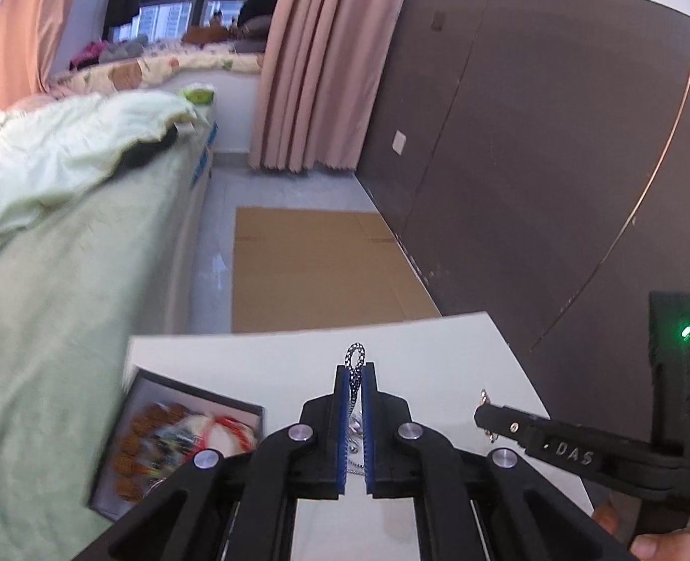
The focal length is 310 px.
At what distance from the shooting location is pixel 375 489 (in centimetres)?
6.5

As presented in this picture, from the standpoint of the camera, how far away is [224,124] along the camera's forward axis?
4.628 feet

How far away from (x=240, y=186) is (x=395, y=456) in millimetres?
1576

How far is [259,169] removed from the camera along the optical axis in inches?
64.09

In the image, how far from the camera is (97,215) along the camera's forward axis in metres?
0.392

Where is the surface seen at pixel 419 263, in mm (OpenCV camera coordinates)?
(294, -69, 1193)

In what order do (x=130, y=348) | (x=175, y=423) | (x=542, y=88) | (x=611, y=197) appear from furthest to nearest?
(x=542, y=88) > (x=611, y=197) > (x=130, y=348) > (x=175, y=423)

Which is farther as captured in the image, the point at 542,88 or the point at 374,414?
the point at 542,88

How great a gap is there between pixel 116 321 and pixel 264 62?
1.404 m

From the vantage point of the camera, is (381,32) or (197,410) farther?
(381,32)

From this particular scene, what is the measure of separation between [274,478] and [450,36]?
4.421 ft

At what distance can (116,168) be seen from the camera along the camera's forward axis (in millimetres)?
493

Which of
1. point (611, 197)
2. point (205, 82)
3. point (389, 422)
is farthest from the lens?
point (205, 82)

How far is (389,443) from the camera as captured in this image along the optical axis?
0.077m

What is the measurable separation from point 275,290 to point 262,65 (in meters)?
1.164

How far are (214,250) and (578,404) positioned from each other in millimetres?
1234

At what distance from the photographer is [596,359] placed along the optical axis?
0.493 metres

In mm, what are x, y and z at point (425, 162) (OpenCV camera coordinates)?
(313, -469, 1122)

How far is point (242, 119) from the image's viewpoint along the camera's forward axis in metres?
1.423

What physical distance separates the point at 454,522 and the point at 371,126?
175.4cm

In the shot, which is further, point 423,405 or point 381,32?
point 381,32

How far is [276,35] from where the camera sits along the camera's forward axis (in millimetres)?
1053

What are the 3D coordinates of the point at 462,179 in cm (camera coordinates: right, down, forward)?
(38.9, -34.0, 93.1)
